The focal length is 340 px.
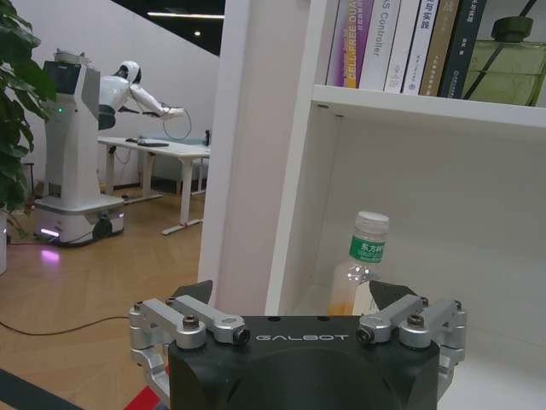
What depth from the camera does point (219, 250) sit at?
2.437 ft

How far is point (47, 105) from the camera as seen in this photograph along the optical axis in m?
2.283

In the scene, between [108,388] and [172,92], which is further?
[172,92]

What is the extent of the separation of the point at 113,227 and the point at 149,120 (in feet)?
6.633

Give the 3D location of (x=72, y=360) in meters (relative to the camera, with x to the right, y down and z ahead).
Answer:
(-0.855, 0.643, 1.402)

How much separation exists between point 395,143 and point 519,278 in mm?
309

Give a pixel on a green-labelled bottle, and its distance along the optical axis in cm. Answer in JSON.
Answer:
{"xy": [364, 260], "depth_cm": 41.8}

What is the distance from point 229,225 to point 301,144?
381 millimetres

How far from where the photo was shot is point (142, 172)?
14.624ft

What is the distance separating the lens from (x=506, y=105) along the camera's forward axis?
0.327 m

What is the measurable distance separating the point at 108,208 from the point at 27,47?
127.9cm

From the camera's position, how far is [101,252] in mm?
2441

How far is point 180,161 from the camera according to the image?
4.402 metres

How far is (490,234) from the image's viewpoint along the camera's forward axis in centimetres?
56.4

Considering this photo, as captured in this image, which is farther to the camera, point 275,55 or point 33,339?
point 33,339

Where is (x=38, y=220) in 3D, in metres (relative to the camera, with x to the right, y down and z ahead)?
(-1.711, 0.093, 2.413)

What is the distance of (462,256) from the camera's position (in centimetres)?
58.3

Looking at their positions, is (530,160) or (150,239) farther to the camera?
(150,239)
